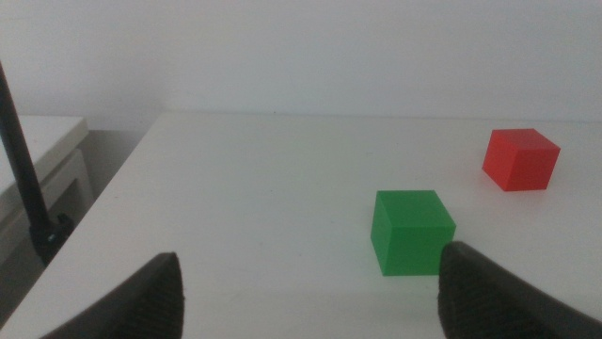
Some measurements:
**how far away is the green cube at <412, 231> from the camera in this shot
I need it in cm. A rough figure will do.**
33 cm

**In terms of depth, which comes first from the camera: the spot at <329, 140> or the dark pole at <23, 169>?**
the dark pole at <23, 169>

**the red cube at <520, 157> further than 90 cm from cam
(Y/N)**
N

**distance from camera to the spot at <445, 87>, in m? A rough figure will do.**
0.63 m

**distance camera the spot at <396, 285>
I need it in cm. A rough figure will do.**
35 cm

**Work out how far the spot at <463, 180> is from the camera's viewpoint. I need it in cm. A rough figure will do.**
50 cm

